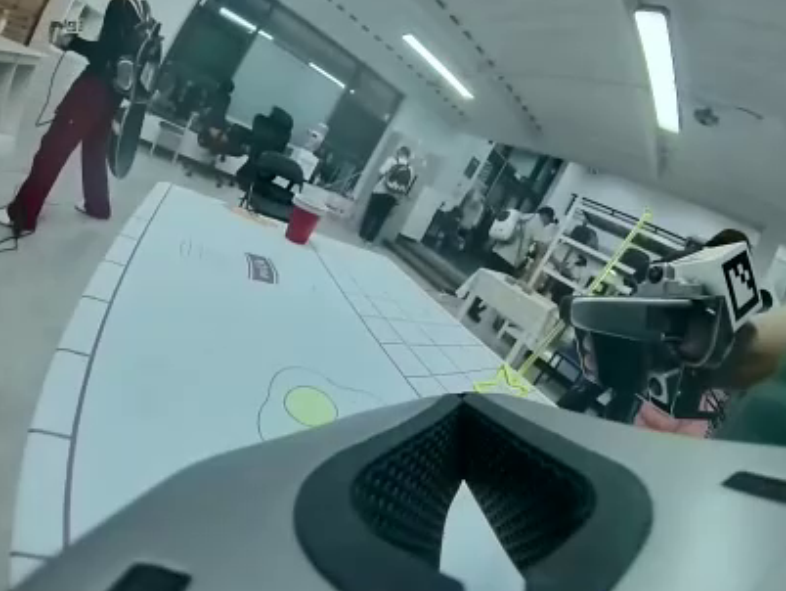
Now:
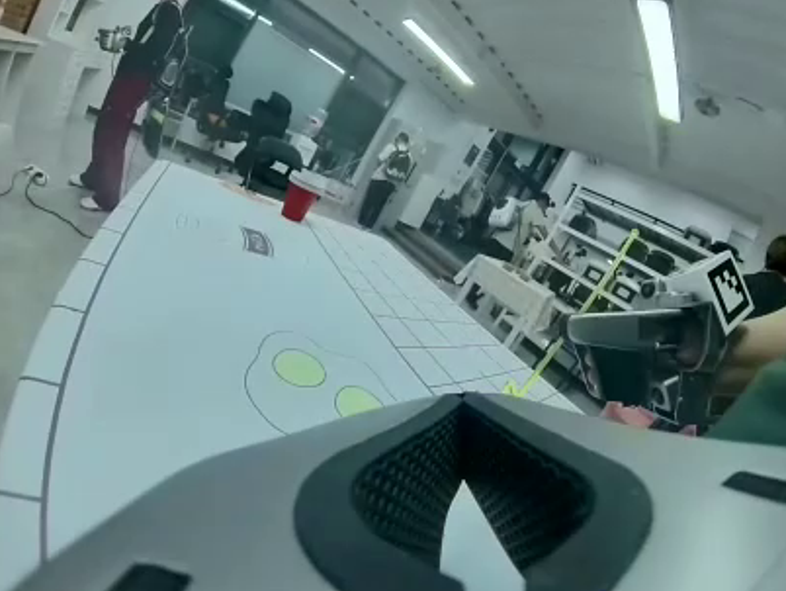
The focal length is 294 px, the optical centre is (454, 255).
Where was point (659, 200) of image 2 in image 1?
[660, 210]
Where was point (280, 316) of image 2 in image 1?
[288, 348]
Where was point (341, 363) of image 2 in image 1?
[351, 396]
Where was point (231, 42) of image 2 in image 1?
[232, 56]
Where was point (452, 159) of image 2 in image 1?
[452, 171]
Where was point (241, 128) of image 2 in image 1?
[242, 142]
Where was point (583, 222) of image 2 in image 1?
[584, 233]
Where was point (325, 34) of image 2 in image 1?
[325, 48]
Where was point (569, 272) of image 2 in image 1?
[571, 283]
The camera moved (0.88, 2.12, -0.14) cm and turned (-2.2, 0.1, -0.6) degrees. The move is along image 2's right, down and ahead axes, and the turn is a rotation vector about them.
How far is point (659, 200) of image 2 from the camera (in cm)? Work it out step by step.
Same point in image 1: (660, 210)
Lens distortion: too large to triangulate
Estimated depth: about 381.5 cm
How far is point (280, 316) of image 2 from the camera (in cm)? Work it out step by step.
Same point in image 1: (288, 348)
Lens distortion: too large to triangulate
Estimated depth: about 28.1 cm
